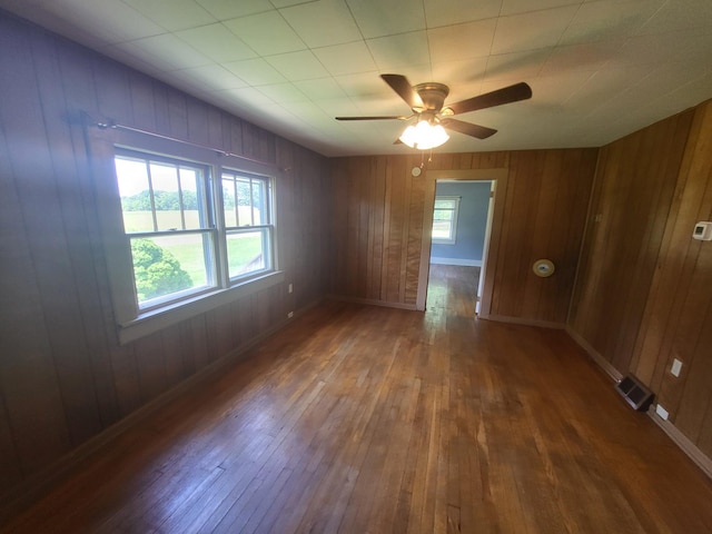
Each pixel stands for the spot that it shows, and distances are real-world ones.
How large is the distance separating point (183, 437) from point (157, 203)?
1669mm

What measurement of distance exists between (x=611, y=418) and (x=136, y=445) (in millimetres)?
3422

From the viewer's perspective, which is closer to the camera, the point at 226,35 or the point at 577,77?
the point at 226,35

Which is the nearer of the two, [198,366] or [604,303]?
[198,366]

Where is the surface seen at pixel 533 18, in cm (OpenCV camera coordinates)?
(79, -110, 120)

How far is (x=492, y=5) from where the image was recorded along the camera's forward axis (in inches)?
44.1

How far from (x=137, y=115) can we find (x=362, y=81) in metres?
1.52

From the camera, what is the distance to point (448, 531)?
1.31 meters

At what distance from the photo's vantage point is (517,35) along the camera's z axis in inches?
51.6

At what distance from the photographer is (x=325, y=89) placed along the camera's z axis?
1972 mm

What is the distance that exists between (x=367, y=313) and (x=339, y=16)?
355 cm

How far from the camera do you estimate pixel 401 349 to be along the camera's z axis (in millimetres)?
3102

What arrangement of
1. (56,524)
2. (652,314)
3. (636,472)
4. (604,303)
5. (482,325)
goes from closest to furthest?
(56,524), (636,472), (652,314), (604,303), (482,325)

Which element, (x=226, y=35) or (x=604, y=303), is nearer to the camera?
(x=226, y=35)

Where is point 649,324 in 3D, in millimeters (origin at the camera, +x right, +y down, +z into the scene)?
(2464, 482, 2270)

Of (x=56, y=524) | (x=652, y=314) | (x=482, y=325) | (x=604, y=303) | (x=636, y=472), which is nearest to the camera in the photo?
(x=56, y=524)

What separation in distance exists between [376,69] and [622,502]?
111 inches

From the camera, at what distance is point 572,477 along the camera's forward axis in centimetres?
160

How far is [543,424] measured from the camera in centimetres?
202

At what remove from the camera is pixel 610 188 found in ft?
9.96

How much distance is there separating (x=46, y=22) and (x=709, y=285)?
4095mm

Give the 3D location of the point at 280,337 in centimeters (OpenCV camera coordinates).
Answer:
(-92, 87, 331)

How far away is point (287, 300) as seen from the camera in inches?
146
